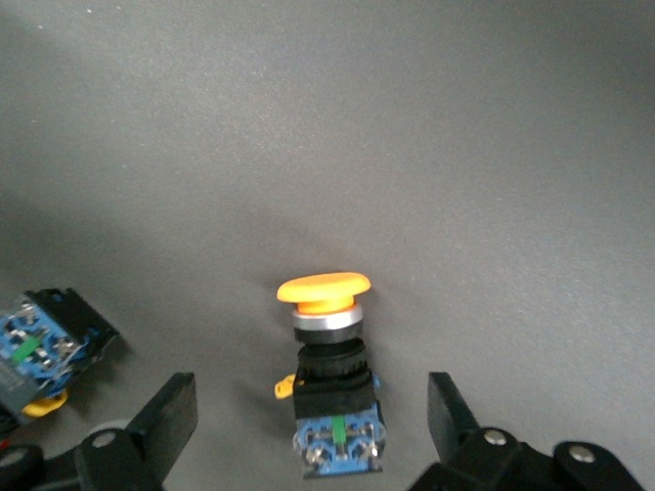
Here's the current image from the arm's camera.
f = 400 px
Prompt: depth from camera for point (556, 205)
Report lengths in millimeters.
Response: 180 millimeters

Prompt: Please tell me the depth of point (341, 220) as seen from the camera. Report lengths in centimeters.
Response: 18.2 centimeters

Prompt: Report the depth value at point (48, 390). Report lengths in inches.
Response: 6.3 inches

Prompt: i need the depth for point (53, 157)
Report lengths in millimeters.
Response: 185 millimeters

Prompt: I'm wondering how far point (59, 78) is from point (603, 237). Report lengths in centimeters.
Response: 26.4 centimeters

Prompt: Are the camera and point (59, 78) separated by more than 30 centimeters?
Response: nope

